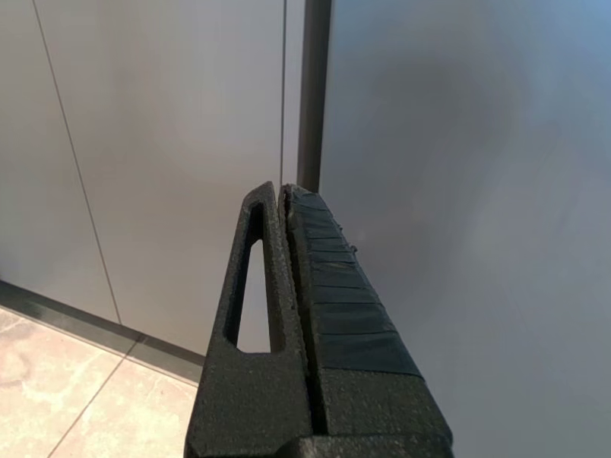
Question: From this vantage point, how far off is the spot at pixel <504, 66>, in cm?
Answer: Approx. 34.9 cm.

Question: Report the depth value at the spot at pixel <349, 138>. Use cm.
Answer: Approx. 42.1 cm.

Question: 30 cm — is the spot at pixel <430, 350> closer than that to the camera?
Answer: No.

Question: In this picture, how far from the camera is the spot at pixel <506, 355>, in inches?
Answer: Approx. 19.6 in.

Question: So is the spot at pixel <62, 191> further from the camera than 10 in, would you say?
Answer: Yes.

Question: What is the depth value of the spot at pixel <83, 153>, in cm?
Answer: Approx. 65.4 cm.

